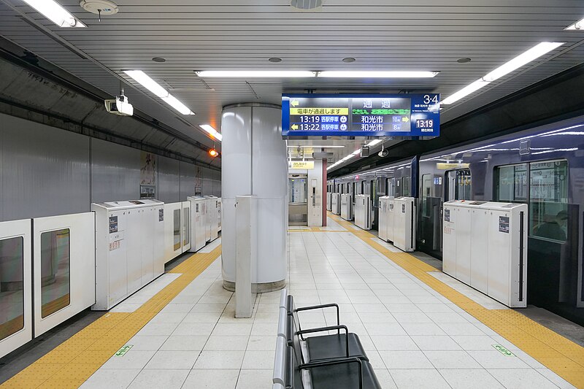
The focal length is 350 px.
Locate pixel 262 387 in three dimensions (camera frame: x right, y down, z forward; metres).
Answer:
(-0.25, 1.63, 2.94)

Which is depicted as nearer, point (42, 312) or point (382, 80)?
point (42, 312)

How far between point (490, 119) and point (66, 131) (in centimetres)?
840

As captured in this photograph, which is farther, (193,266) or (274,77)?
(193,266)

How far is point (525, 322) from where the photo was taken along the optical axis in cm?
443

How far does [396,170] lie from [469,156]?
464cm

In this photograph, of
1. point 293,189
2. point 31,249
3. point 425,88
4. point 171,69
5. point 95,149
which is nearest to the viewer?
point 31,249

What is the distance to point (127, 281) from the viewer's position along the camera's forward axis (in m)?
5.40

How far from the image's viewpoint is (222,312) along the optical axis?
480cm

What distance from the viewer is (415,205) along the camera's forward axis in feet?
31.5

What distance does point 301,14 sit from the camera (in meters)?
3.00

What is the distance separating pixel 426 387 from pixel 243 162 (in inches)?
160

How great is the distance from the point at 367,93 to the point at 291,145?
6690 millimetres

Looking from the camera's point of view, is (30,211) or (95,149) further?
(95,149)

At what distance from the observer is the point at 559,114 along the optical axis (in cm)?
609

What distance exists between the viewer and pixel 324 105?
4.99m

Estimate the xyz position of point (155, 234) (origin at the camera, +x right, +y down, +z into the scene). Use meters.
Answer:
(-2.54, 0.75, 6.44)

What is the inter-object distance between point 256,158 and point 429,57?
2985mm

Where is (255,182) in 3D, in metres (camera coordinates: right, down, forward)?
(-0.61, -0.21, 5.77)

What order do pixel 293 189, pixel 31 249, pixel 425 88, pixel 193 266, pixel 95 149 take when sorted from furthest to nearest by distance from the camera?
pixel 293 189 → pixel 193 266 → pixel 95 149 → pixel 425 88 → pixel 31 249

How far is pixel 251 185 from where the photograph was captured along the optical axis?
18.9 ft

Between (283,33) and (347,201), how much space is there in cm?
1736

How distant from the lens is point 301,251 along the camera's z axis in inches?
378
